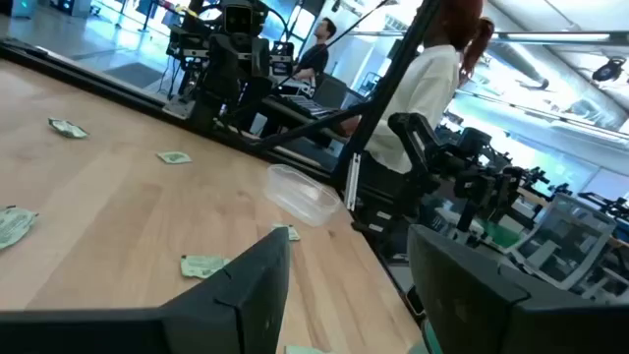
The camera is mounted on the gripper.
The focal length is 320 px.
Query: From where this photo was taken, how far away is point (36, 187)? Report lengths in centimetres. Reply in plain English.
Result: It's 33.8 centimeters away.
Query: Check which of point (278, 254) and point (267, 55) is farther from the camera. Reply in plain English.
Result: Point (267, 55), I'd say.
Query: Which is the more faraway one, point (214, 201) or point (292, 324)? Reply in plain English.
Result: That's point (214, 201).
Query: Say which is nearer to the lens: point (344, 65) or point (112, 161). Reply in plain English.
Result: Point (112, 161) is in front.
